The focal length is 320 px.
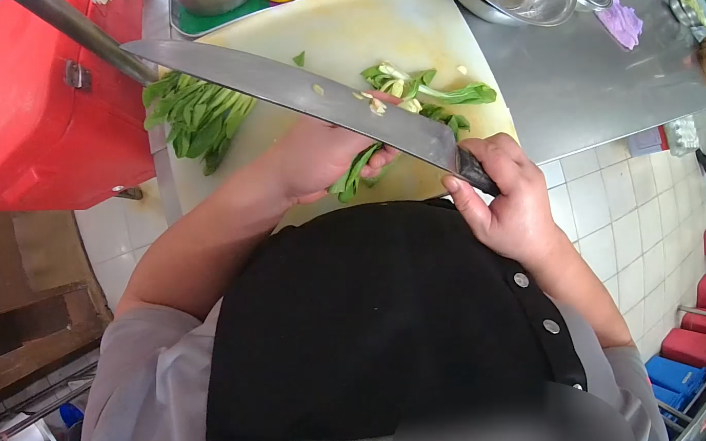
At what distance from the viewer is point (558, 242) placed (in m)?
0.268

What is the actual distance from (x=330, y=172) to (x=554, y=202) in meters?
1.432

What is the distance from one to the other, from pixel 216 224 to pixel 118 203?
128.4 cm

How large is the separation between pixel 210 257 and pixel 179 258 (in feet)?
0.106

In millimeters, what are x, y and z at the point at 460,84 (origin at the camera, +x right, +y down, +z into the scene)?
(151, -190, 395)

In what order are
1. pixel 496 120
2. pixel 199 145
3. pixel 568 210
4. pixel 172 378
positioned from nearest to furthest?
pixel 172 378 < pixel 199 145 < pixel 496 120 < pixel 568 210

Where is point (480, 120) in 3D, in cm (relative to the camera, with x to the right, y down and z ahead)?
(17.6, -13.8, 39.6)

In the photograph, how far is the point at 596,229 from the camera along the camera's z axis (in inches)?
50.40

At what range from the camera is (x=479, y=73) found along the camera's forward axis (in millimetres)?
400

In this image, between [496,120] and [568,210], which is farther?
[568,210]

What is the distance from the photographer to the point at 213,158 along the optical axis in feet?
1.238

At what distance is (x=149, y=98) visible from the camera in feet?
1.204

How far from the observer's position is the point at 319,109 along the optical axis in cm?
20.3

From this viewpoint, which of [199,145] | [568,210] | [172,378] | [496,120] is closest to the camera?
[172,378]

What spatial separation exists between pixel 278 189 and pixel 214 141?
0.581 feet

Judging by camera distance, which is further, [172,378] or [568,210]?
[568,210]

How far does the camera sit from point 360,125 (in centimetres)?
21.1

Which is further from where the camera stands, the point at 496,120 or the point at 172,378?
the point at 496,120

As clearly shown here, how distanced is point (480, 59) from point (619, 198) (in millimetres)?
1571

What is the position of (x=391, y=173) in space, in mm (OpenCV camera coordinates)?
(48, -58, 392)

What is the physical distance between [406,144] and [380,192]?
0.163m

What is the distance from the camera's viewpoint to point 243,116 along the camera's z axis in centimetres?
37.4

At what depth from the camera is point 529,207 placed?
244 millimetres
